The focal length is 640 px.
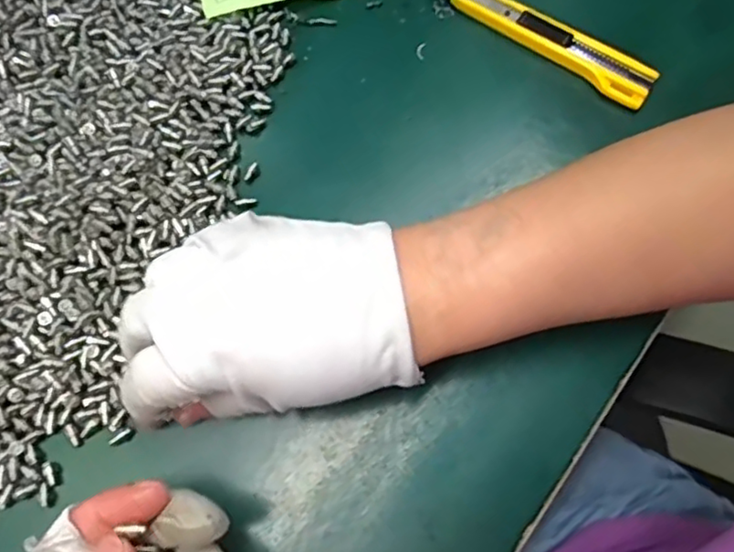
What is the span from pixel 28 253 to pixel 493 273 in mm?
211

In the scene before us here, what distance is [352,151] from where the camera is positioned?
1.039 feet

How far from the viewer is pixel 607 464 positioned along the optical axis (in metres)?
0.460

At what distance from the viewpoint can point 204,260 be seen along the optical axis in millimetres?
240

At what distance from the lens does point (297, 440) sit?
282mm

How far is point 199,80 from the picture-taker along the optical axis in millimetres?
324

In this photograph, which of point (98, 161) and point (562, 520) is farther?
point (562, 520)

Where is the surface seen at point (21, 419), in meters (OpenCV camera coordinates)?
(-0.149, 0.062, 0.282)

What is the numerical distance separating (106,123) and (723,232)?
28.4cm

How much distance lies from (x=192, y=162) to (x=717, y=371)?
341 millimetres

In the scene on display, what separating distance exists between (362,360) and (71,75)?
0.721ft

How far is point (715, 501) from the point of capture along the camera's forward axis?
0.465m

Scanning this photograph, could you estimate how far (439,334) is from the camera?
0.242 m

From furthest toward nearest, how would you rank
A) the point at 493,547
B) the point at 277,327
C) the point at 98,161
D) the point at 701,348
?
the point at 701,348 > the point at 98,161 > the point at 493,547 > the point at 277,327

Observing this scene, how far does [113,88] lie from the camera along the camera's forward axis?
0.322m

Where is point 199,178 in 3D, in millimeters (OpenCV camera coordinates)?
(-82, -48, 311)

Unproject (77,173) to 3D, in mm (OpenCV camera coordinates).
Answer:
(-139, -50, 308)

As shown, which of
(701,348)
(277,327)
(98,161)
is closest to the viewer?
(277,327)

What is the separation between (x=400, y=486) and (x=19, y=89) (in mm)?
269

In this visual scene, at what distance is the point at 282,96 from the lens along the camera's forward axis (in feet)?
1.077

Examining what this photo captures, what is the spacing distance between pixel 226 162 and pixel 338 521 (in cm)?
17.4

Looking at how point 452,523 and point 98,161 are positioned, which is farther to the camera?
point 98,161

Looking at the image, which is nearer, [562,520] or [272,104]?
[272,104]
